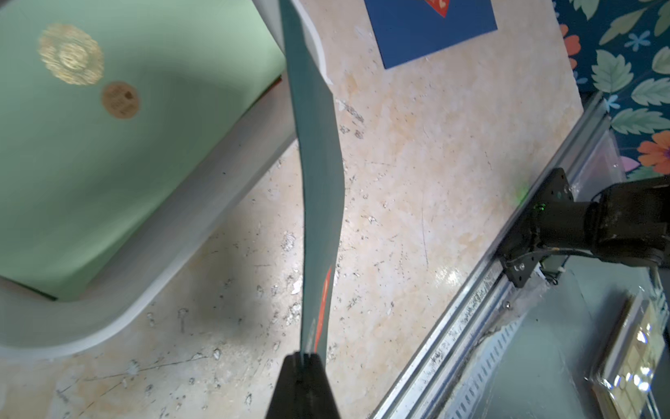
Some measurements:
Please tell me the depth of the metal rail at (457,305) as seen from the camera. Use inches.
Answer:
Its depth is about 14.5 inches.
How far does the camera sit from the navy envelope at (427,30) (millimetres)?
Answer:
344 millimetres or so.
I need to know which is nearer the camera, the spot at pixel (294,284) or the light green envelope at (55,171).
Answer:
The light green envelope at (55,171) is nearer the lens.
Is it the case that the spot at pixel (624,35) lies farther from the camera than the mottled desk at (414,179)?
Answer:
Yes
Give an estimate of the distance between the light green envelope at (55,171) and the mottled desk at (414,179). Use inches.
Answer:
approx 12.4 inches
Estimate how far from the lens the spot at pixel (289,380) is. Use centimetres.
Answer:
7.9 centimetres from the camera.
